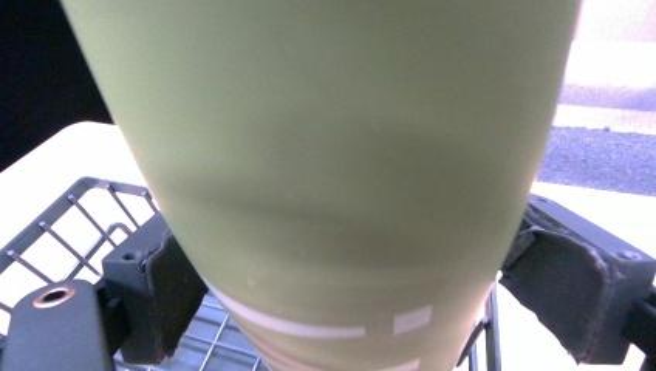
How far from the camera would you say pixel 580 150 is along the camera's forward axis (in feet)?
4.192

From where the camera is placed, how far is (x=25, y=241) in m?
0.175

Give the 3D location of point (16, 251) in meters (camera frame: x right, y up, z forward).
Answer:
(-0.159, -0.034, 0.171)

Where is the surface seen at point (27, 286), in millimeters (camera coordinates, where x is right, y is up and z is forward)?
(-250, -85, 278)

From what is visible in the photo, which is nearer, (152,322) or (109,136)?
(152,322)

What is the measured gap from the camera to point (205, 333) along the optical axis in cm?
21.2

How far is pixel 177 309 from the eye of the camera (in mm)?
75

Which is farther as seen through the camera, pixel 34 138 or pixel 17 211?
pixel 34 138

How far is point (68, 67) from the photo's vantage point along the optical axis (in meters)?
1.042

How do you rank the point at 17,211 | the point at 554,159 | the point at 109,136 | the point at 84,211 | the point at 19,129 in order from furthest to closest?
the point at 554,159, the point at 19,129, the point at 109,136, the point at 17,211, the point at 84,211

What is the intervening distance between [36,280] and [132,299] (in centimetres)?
30.4

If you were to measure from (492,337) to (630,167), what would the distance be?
1.504m

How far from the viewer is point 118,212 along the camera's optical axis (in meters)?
0.329

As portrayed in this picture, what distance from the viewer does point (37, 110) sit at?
3.184ft

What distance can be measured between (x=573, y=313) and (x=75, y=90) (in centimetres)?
135.9

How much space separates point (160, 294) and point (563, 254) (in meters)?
0.085

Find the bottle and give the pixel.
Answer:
[325,155]

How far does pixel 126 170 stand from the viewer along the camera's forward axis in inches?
14.68
